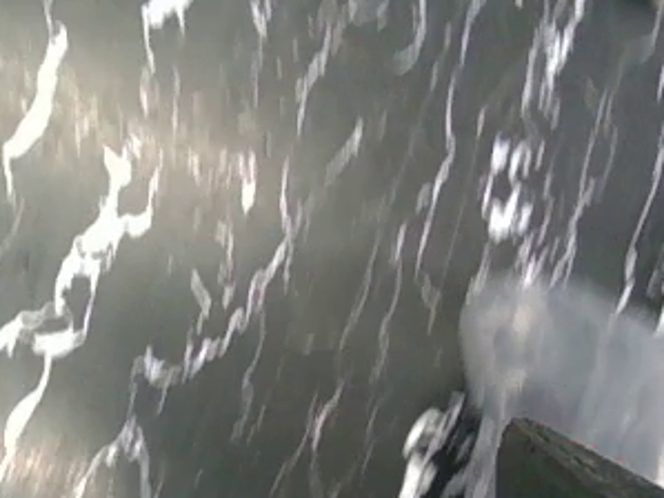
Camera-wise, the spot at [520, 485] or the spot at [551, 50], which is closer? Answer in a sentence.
In the depth comparison of the spot at [520, 485] and the spot at [551, 50], the closer one is the spot at [520, 485].
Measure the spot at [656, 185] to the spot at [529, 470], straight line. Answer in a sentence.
Measured point to point, the spot at [656, 185] and the spot at [529, 470] are 41.3 centimetres apart.
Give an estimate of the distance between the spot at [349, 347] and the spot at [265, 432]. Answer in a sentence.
The spot at [265, 432] lies at a distance from the spot at [349, 347] of about 5.4 centimetres.
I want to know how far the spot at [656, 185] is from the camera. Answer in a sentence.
The spot at [656, 185] lies at roughly 51.9 centimetres from the camera.
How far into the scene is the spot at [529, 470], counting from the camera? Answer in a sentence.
The image puts the spot at [529, 470] at a depth of 13.5 centimetres.
